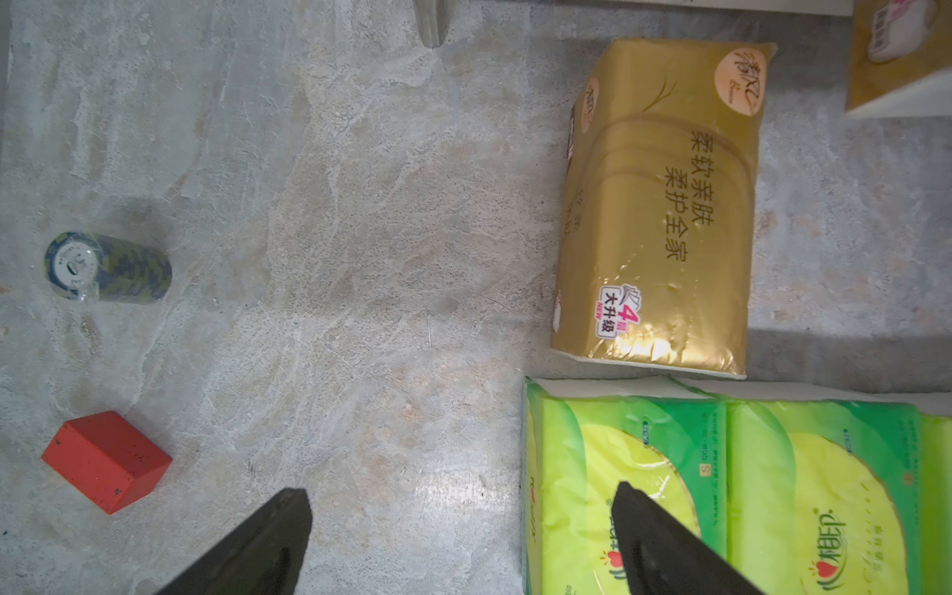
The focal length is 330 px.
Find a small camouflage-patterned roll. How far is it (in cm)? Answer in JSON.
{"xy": [97, 267], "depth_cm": 19.3}
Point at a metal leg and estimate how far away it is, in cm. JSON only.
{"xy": [431, 31], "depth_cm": 22.4}
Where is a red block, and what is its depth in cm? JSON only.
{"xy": [107, 459], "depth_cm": 20.8}
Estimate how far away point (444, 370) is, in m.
0.23
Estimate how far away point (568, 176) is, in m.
0.22
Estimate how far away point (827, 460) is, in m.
0.16
